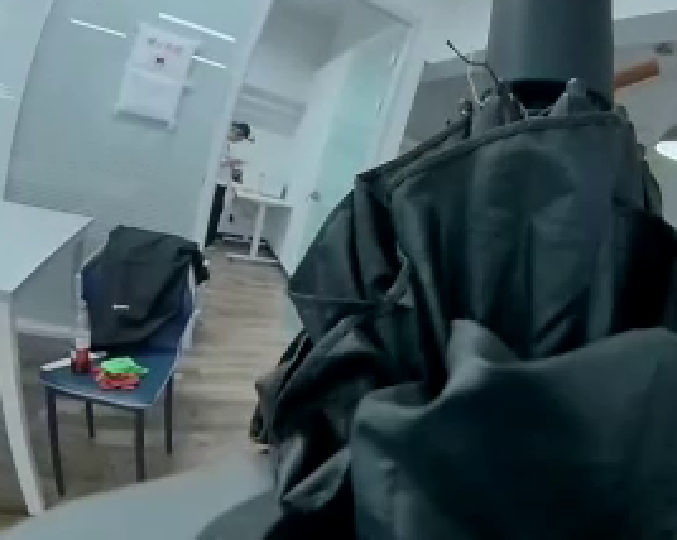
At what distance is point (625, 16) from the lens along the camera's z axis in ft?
3.294

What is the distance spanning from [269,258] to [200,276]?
329.0 centimetres

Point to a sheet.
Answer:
(157, 71)

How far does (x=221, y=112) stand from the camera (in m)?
2.204

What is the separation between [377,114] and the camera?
2.530 m

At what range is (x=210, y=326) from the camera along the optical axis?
2936 mm

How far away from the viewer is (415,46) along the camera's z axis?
2.381 meters

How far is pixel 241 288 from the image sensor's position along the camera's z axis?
3853 mm

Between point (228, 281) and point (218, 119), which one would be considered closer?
point (218, 119)

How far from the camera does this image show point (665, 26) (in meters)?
0.906

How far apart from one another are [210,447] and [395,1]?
2746 millimetres

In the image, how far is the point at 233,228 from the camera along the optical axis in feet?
17.530

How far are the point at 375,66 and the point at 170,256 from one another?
6.854 ft

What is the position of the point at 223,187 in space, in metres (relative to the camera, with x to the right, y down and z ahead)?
(-1.307, -0.889, 4.483)

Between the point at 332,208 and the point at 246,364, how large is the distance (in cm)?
128.7

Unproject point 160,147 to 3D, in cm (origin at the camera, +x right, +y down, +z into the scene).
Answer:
(-101.3, -64.3, 216.6)
